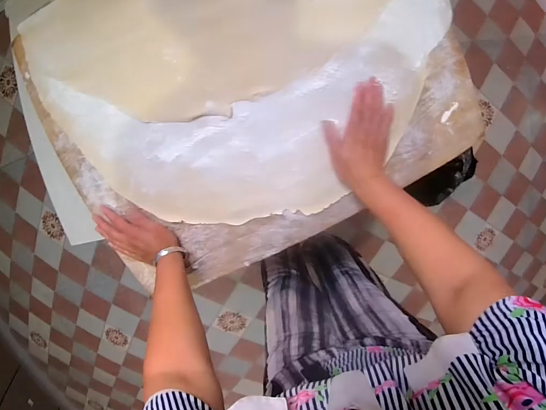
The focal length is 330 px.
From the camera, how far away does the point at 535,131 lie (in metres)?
1.147

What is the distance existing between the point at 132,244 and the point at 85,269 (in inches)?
35.98

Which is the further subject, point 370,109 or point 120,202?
point 120,202

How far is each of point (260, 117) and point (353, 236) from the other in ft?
2.435

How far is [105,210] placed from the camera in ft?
1.776

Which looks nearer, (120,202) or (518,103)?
(120,202)

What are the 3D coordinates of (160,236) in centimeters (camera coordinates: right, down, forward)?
(-19.4, 5.8, 54.3)

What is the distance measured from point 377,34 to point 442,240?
13.09 inches

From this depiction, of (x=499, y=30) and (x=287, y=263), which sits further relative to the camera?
(x=499, y=30)

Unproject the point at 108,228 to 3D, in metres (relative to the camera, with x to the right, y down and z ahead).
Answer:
(-0.300, 0.053, 0.548)

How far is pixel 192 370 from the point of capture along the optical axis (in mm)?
370

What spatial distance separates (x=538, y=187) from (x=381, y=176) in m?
1.415

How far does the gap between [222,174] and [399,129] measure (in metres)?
0.307

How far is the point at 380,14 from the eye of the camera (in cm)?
44.2

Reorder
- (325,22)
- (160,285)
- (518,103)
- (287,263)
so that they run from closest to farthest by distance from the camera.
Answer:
(325,22) → (160,285) → (287,263) → (518,103)

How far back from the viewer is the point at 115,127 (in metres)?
0.487

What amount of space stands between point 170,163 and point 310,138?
0.758 ft

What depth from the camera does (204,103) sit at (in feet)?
1.576

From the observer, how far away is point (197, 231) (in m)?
0.573

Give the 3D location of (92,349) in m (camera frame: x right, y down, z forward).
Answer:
(-0.934, 0.768, 1.392)

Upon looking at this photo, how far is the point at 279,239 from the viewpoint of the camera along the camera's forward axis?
1.919 feet

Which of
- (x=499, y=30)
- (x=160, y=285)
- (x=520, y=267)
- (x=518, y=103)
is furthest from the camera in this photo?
(x=520, y=267)

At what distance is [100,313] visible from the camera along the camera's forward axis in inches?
52.89
